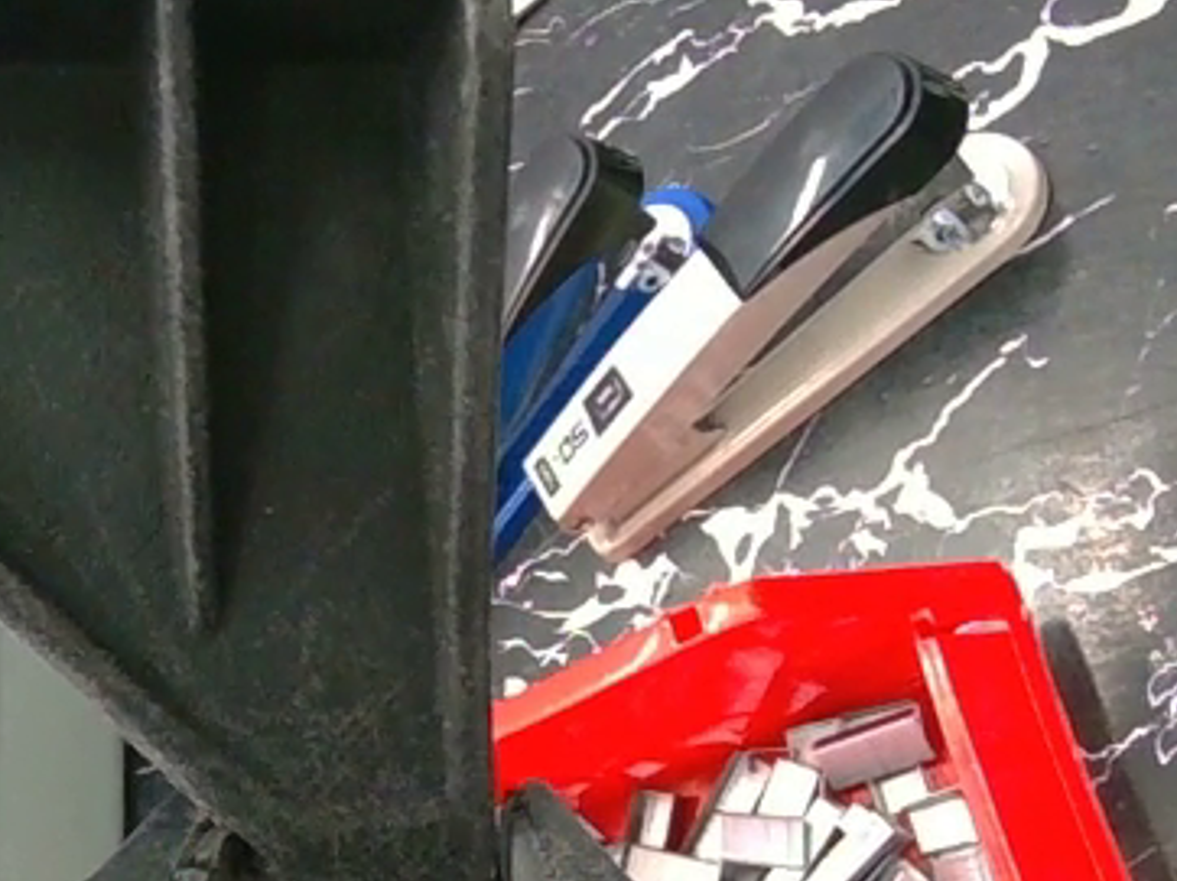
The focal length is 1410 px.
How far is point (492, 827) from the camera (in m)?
0.126
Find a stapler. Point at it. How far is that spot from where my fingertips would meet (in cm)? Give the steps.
Where the fingertips would meet: at (374, 802), depth: about 14.9 cm
Stapler: at (886, 199), depth: about 33.2 cm
Ahead = object depth - fingertip depth = 33.2 - 14.9 = 18.3 cm
Right of the fingertips: about 11.8 cm
Down from the fingertips: about -12.1 cm
Straight-line distance = sqrt(ahead^2 + right^2 + down^2) = sqrt(18.3^2 + 11.8^2 + (-12.1)^2) = 24.9 cm
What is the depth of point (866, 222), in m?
0.337
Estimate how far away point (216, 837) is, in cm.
12.0
